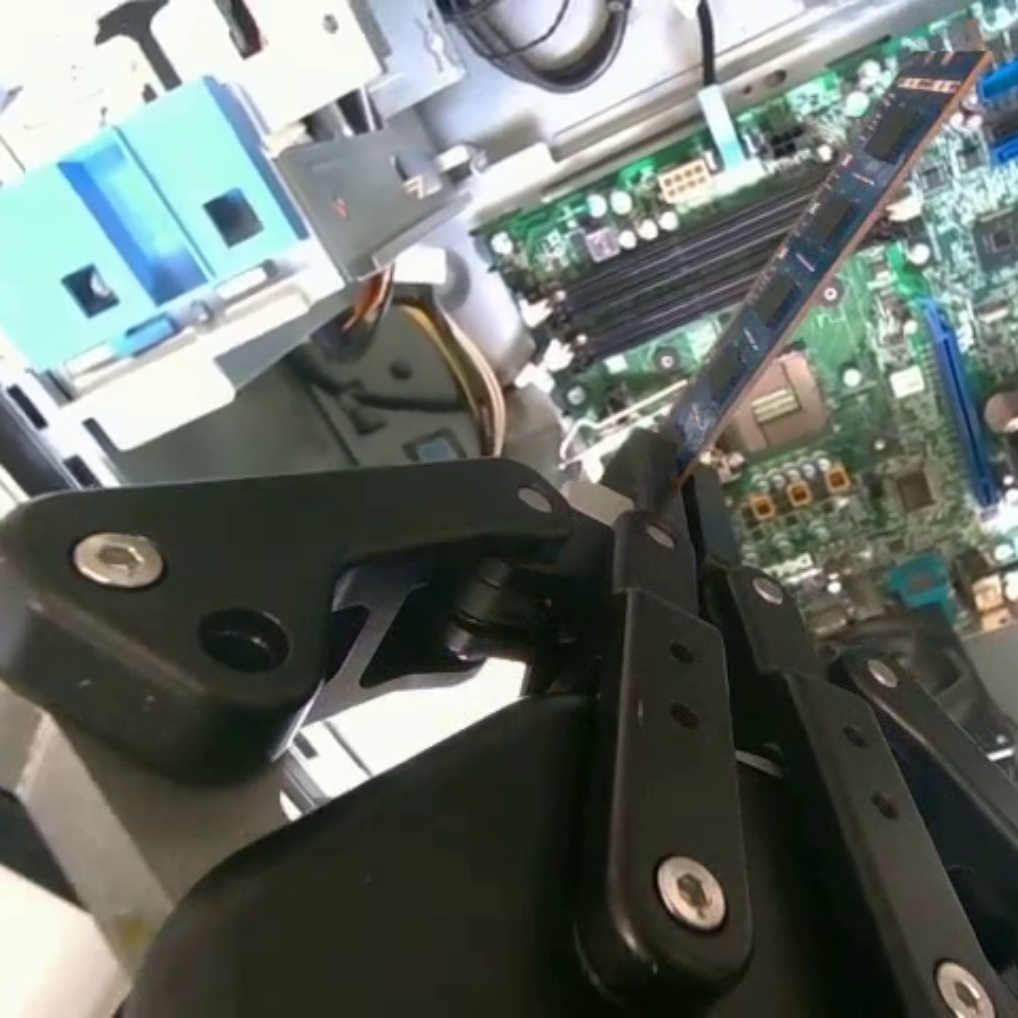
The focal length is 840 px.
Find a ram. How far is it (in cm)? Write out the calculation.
Position in the image: (817, 242)
Endpoints: (674, 439), (955, 51)
Apparent size = sqrt((955 - 674)**2 + (439 - 51)**2) = 479 px
Physical size ~ 8.3 cm
Depth = focal length * physical size / apparent size = 840 * 8.3 / 479 = 14.6 cm
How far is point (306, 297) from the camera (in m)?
0.210
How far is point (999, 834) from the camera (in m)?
0.092
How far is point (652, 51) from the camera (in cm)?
32.6
